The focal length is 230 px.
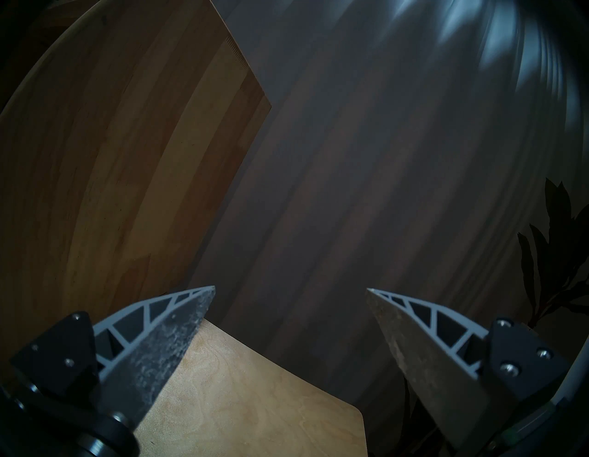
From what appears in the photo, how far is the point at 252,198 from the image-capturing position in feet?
2.88

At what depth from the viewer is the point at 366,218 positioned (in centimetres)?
84.6

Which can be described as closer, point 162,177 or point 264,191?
point 162,177

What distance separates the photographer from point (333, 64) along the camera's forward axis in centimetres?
83.0

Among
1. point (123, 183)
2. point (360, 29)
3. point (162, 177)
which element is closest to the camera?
point (123, 183)

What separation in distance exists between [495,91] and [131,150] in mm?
1289

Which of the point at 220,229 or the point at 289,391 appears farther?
the point at 220,229

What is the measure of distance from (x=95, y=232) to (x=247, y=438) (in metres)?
0.29

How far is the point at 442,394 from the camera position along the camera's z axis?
56 mm

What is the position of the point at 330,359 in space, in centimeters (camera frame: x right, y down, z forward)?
(16.8, 56.1, 90.2)

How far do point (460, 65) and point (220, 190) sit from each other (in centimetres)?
111.6

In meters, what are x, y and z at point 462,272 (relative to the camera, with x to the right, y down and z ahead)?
(0.688, 0.186, 0.821)

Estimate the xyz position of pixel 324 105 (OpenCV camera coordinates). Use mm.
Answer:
(131, -471, 840)

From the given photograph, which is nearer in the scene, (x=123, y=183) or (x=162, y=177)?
(x=123, y=183)

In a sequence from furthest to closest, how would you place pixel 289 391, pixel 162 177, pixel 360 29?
pixel 360 29, pixel 289 391, pixel 162 177

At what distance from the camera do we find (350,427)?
31.5cm

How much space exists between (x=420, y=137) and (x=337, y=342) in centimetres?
88.1

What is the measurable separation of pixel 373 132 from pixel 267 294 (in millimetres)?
761

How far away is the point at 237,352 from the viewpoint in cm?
36.2

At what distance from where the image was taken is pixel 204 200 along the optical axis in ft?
1.16

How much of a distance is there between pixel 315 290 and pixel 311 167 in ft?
1.58

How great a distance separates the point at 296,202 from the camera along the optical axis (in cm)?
86.6

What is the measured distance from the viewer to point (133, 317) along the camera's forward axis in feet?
0.23
